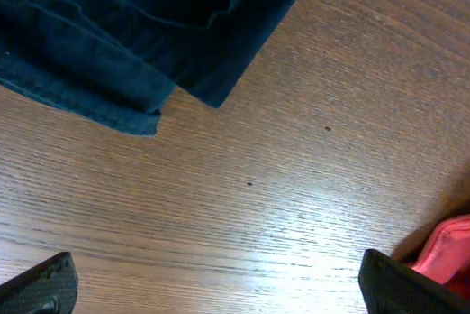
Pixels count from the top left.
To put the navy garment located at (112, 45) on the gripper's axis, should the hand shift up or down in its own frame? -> It's up.
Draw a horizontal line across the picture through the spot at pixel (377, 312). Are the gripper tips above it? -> Yes.
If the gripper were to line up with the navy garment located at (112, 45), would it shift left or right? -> Easy: left.
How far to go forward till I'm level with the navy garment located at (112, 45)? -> Something like 0.034 m.
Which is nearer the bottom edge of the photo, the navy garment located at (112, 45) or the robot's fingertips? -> The robot's fingertips are closer to the bottom edge than the navy garment located at (112, 45).
